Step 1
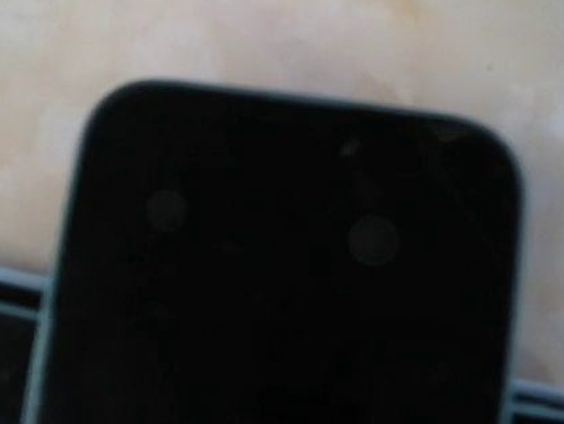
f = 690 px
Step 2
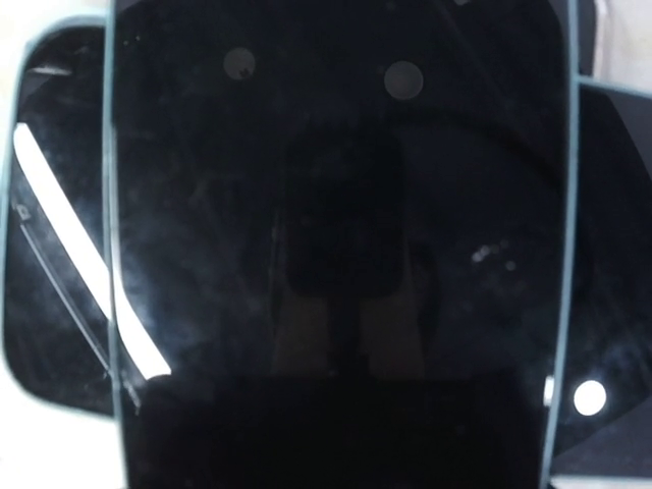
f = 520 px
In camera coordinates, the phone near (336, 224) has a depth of 0.078m.
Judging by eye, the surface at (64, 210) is 0.081m from the camera.
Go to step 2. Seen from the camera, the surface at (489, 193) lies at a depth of 0.079m.
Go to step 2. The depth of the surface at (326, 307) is 0.078m.
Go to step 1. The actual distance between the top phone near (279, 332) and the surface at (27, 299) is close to 0.050m.
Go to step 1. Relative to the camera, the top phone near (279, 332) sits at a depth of 0.099m.
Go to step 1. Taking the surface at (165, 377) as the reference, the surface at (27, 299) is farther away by 0.021m.
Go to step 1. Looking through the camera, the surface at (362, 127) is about 0.105m away.
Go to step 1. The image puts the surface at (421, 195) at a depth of 0.102m.
